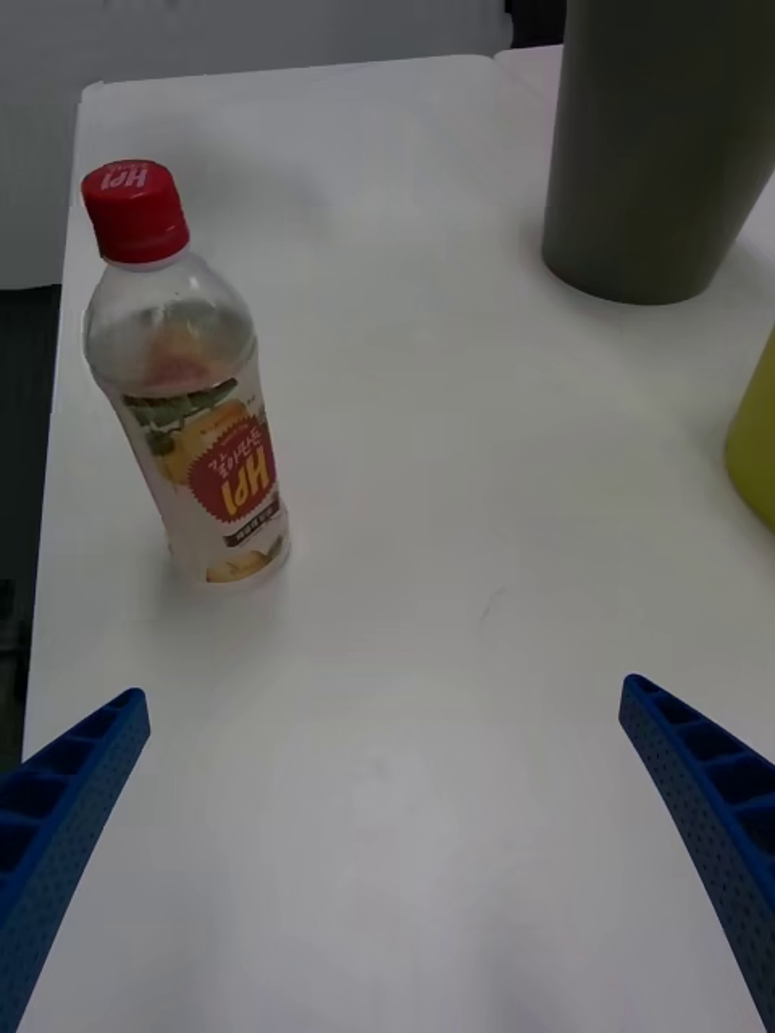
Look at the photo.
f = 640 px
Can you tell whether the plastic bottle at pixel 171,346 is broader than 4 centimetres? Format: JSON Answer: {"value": true}
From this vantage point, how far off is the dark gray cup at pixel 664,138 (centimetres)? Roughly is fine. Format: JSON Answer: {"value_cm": 43}
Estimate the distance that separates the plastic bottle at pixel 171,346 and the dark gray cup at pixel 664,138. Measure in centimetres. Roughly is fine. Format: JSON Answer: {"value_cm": 39}
